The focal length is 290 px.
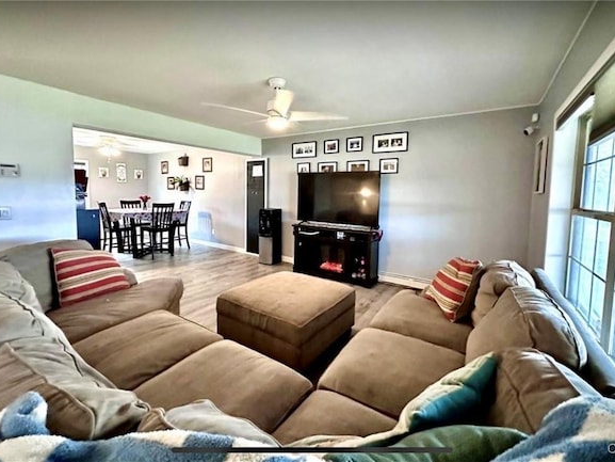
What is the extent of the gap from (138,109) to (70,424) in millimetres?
3375

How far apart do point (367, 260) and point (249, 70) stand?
8.00ft

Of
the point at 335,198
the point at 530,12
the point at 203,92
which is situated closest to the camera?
the point at 530,12

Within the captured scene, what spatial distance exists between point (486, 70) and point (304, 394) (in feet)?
7.77

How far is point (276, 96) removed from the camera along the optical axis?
7.82 ft

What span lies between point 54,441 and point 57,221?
9.57ft

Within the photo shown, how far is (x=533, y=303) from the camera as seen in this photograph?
1.06 metres

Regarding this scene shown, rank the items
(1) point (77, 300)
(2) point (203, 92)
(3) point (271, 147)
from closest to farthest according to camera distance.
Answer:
(1) point (77, 300) < (2) point (203, 92) < (3) point (271, 147)

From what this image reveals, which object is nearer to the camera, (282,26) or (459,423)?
(459,423)

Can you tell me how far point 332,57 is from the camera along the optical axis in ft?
6.09

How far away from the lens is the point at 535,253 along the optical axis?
243 centimetres

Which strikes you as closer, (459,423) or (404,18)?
(459,423)

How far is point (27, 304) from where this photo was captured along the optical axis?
121 centimetres

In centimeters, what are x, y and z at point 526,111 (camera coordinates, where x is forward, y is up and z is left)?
(283, 117, -215)

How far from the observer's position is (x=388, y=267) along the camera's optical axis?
3.81m

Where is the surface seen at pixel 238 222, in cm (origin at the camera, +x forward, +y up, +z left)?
(552, 16, 131)

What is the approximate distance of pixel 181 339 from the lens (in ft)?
4.64

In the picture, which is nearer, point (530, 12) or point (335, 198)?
point (530, 12)

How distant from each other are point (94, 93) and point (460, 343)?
11.3 ft

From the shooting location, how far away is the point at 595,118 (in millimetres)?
1047

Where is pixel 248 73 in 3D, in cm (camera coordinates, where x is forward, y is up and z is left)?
(211, 115, 43)

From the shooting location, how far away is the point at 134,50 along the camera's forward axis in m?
1.83

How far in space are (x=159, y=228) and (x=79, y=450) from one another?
511 centimetres
